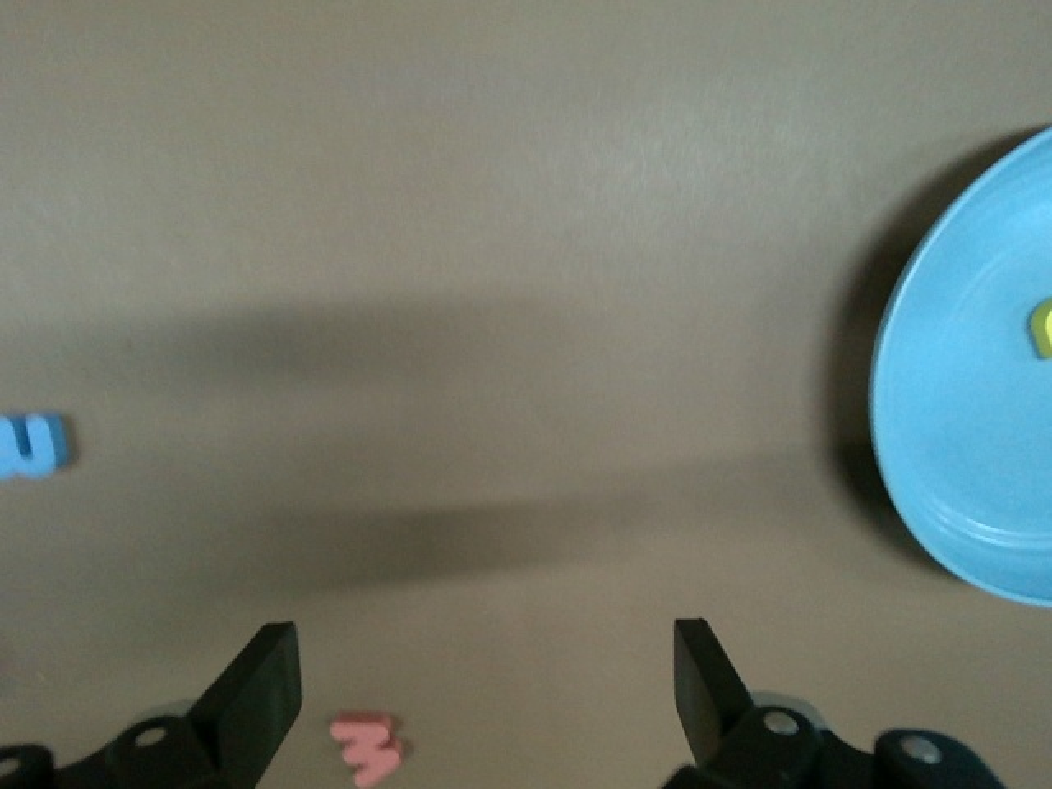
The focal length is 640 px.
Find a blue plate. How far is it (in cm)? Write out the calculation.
Position in the image: (962, 373)
Endpoints: (960, 196), (960, 576)
Apparent span = 576 − 196 = 380 px
Physical span ≈ 14.8 cm
Distance = focal length × physical span ÷ apparent span = 640 × 14.8 ÷ 380 = 24.9 cm
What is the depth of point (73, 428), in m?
0.253
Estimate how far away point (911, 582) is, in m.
0.283
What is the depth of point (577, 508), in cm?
26.9
